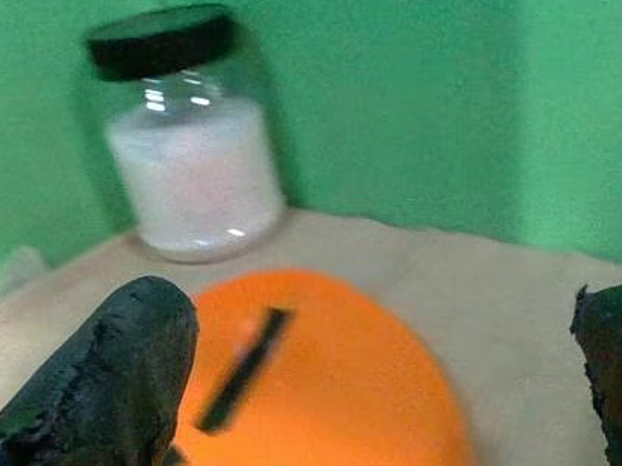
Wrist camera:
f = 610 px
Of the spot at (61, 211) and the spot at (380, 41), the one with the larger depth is the spot at (61, 211).
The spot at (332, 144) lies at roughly 46 centimetres from the camera.
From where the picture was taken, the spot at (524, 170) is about 38 centimetres away.
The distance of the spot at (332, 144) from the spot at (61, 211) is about 21 centimetres.
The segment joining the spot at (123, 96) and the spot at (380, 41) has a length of 17 centimetres.
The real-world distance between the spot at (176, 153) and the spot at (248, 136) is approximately 5 centimetres.
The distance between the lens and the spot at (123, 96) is 42 centimetres.
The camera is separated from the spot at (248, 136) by 44 centimetres.
